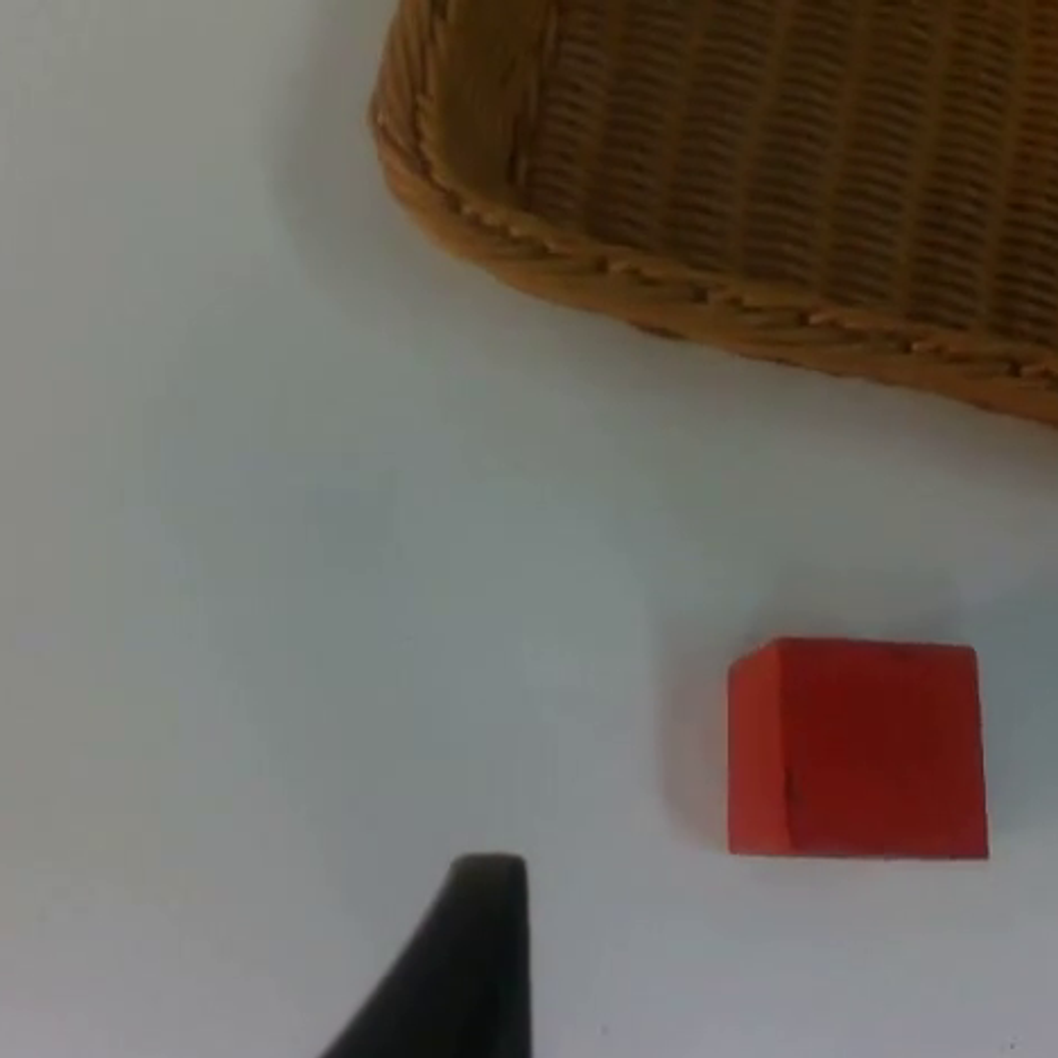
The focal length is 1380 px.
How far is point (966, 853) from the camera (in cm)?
31.1
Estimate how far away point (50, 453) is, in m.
0.36
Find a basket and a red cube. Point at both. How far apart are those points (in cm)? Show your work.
Basket: pixel (1002, 204), depth ≈ 39.8 cm
Red cube: pixel (857, 758), depth ≈ 31.2 cm
Gap in the image plane ≈ 15.8 cm
Depth gap = 39.8 - 31.2 = 8.6 cm
Distance = √(gap in the image plane² + depth gap²) = √(15.8² + 8.6²) = 18.0 cm
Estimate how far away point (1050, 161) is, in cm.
40.3
